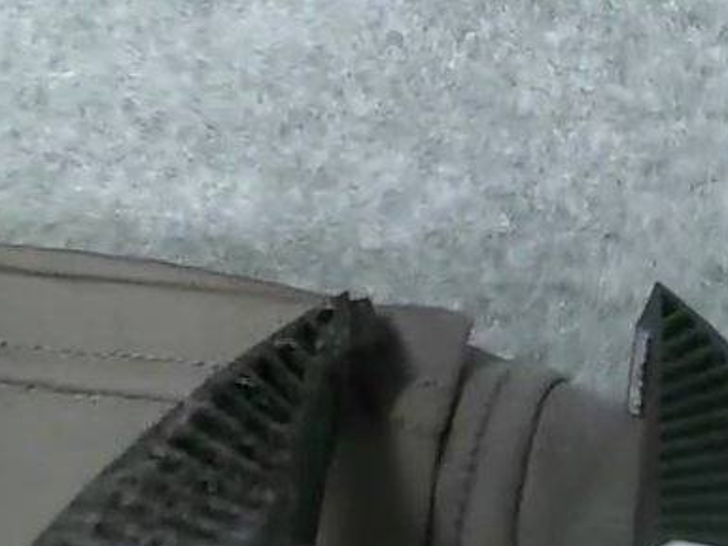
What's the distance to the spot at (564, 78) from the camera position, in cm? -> It's 14.6 centimetres away.
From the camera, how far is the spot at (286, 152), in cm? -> 15.5 centimetres.
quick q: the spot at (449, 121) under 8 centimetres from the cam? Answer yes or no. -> No.
